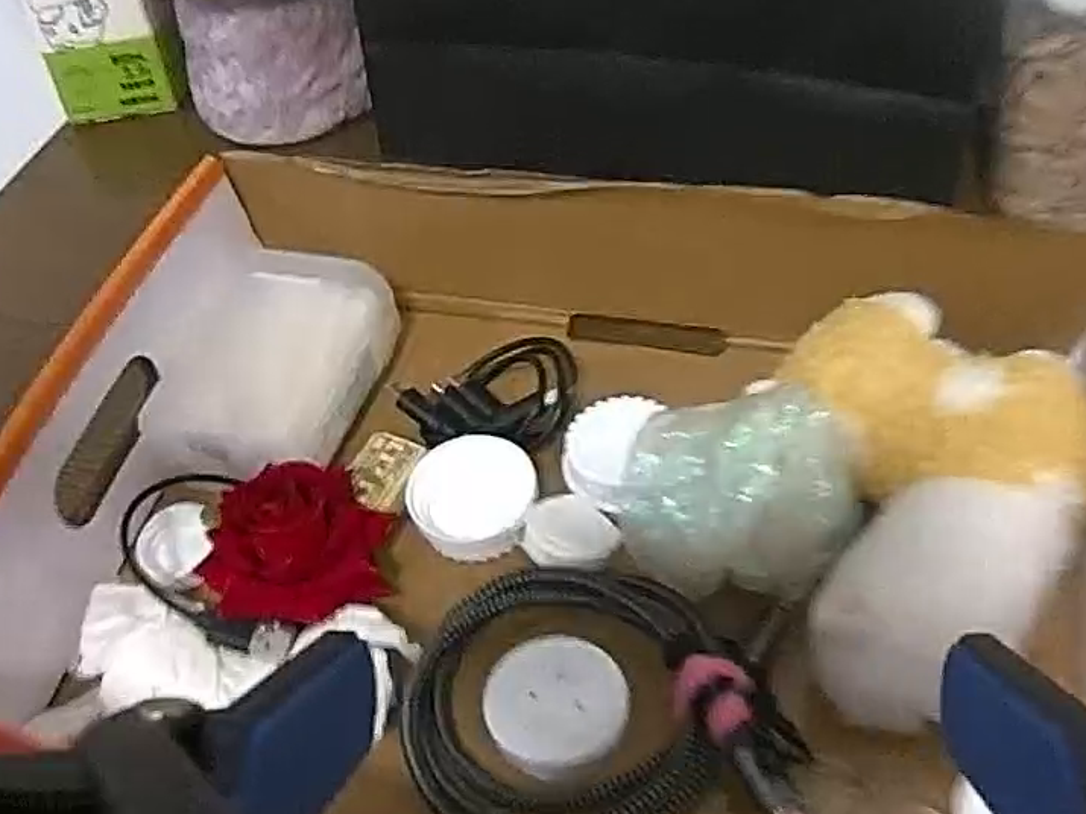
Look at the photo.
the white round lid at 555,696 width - 4 centimetres.
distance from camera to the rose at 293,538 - 32 centimetres.
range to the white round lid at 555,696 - 31 centimetres.
